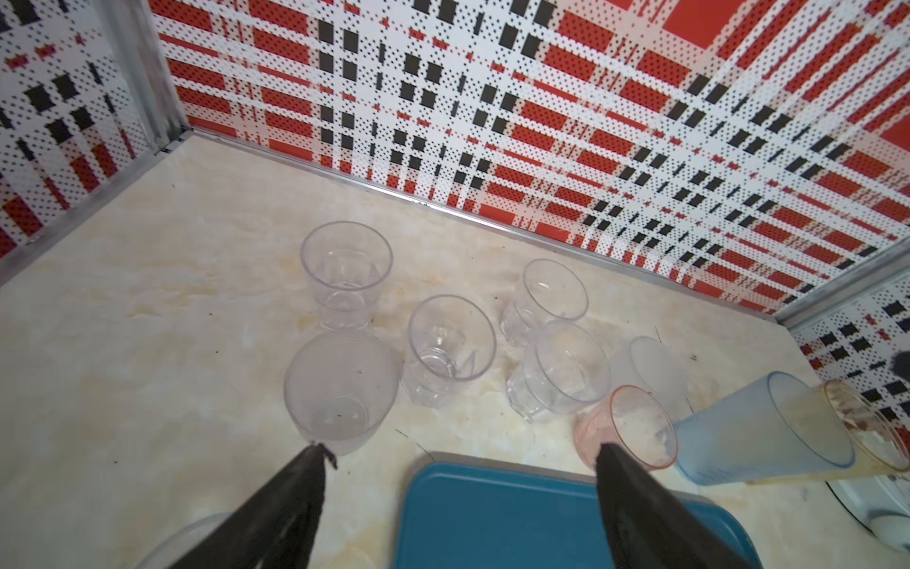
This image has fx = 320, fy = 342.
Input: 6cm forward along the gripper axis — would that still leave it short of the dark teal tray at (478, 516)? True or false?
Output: true
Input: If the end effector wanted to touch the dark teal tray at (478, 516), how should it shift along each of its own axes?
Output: The fingertips will meet the dark teal tray at (478, 516) after a gripper-frame move of 0.7in to the right, 8.6in down and 4.1in forward.
